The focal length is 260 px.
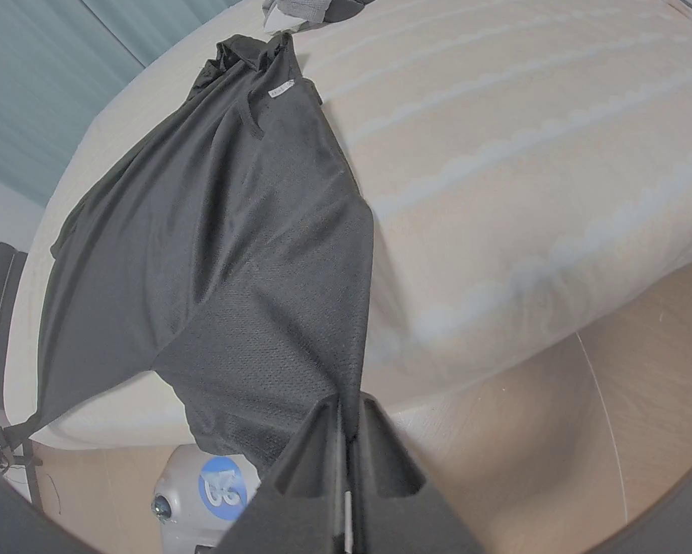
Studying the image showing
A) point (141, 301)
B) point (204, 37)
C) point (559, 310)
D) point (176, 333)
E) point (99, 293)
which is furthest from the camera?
point (204, 37)

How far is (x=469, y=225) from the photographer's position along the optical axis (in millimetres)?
138

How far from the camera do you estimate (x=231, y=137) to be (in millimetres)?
227

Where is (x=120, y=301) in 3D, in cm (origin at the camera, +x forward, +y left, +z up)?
(21.6, 23.2, -2.8)

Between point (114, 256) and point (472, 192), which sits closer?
point (472, 192)

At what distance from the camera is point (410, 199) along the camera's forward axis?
0.508 feet

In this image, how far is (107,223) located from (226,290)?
1.003 feet

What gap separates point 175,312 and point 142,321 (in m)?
0.052

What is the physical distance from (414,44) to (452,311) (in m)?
0.275

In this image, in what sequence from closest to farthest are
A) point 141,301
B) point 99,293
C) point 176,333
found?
1. point 176,333
2. point 141,301
3. point 99,293

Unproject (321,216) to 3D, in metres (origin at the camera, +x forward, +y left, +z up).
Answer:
(0.156, 0.015, 0.037)

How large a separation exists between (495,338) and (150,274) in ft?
0.925

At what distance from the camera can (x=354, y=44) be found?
0.243m

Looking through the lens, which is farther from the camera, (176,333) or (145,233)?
(145,233)

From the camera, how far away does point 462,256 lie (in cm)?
13.5

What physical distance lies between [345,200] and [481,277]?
0.091 meters

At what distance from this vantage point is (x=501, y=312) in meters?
0.128

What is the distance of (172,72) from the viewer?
484 millimetres

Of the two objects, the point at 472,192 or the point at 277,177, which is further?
the point at 277,177

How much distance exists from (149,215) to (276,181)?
187mm

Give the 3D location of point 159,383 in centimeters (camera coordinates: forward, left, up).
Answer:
(17.3, 14.9, -8.7)

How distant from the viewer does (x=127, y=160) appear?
1.032ft

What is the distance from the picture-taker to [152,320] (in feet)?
0.631
